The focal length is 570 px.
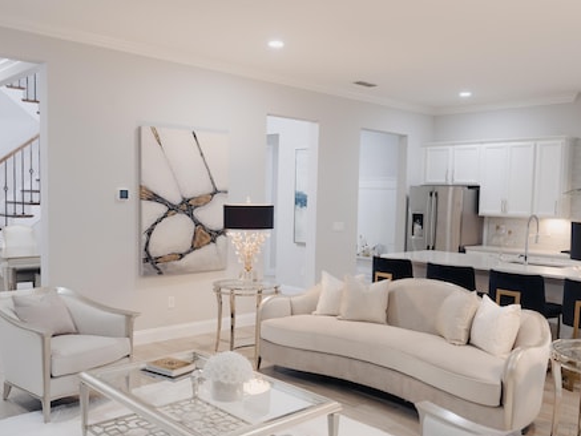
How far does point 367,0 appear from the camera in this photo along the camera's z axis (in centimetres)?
402

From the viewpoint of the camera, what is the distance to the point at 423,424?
93.4 inches

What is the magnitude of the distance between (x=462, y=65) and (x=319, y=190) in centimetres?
228

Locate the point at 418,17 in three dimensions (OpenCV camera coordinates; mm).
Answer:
(975, -1522, 4366)

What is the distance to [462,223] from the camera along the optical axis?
7.75 m

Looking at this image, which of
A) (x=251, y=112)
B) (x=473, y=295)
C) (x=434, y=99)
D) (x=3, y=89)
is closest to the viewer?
(x=473, y=295)

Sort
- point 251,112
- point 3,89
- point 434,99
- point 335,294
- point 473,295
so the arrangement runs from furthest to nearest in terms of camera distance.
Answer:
point 3,89, point 434,99, point 251,112, point 335,294, point 473,295

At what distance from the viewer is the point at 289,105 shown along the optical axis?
6735 millimetres

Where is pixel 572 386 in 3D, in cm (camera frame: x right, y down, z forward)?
(229, 137, 449)

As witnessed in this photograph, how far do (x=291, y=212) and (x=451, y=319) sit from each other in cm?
494

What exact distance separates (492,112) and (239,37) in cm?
444

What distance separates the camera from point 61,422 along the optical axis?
370 cm

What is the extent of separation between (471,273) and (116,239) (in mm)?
3295

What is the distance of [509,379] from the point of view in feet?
10.6

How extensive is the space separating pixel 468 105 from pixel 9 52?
594 centimetres

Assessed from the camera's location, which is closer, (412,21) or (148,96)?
(412,21)

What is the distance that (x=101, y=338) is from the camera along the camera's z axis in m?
4.09

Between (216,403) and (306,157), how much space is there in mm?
5964

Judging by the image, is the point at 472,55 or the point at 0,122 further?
the point at 0,122

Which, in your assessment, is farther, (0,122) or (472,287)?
(0,122)

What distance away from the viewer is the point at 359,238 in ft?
30.4

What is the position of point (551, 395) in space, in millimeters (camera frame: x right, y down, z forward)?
(2057, 1401, 4363)

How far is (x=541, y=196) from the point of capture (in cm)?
725
